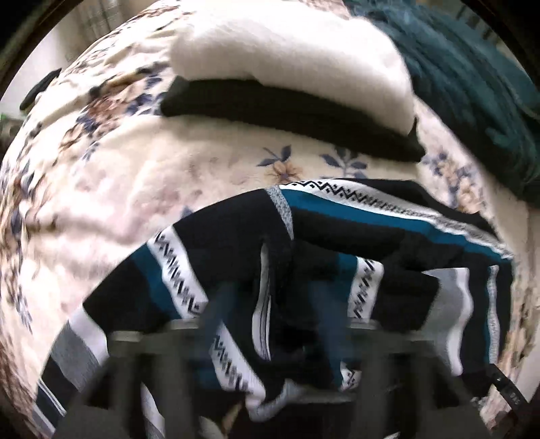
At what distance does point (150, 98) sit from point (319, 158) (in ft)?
0.724

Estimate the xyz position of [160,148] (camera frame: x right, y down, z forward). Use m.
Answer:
(-0.103, -0.074, 0.165)

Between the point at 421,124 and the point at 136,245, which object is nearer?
the point at 136,245

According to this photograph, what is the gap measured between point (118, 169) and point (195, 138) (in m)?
0.085

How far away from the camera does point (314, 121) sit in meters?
0.168

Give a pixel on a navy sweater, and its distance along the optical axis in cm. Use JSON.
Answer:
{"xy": [337, 243], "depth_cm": 13.3}

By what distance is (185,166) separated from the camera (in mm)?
162

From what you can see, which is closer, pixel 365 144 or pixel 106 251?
pixel 106 251

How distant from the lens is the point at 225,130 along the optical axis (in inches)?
6.93

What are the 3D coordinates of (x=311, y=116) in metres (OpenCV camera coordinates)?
(0.037, -0.100, 0.165)

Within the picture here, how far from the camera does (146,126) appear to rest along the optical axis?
17.2 cm

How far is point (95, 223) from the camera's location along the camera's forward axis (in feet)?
0.458

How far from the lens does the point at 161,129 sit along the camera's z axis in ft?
0.565

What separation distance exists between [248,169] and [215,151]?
35 millimetres

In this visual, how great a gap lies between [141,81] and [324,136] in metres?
0.270

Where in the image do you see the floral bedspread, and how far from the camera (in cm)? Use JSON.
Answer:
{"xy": [134, 162], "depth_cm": 16.0}

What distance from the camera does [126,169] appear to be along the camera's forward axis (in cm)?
15.8

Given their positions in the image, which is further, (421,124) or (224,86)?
(421,124)

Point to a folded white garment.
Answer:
(287, 44)

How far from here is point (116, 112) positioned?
0.593 feet

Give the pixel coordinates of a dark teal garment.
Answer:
(473,84)
